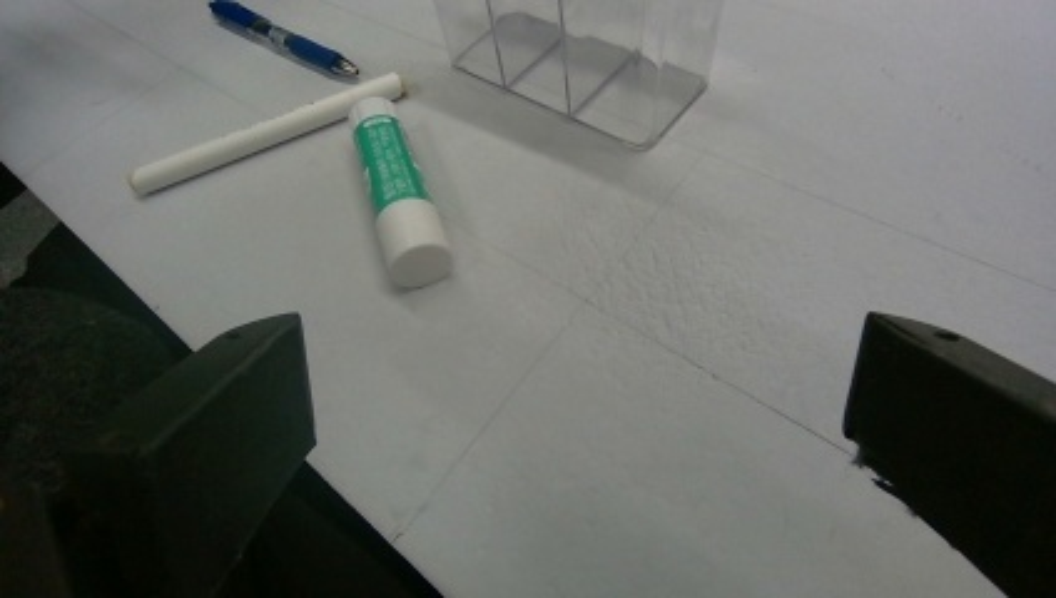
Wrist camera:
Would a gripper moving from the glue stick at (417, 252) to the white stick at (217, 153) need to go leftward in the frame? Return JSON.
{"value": "yes"}
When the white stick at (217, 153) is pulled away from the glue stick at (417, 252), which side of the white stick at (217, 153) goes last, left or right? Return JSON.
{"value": "right"}
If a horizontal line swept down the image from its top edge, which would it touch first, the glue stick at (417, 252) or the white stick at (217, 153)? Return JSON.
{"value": "the white stick"}
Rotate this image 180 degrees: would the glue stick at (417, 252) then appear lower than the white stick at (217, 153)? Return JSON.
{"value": "no"}
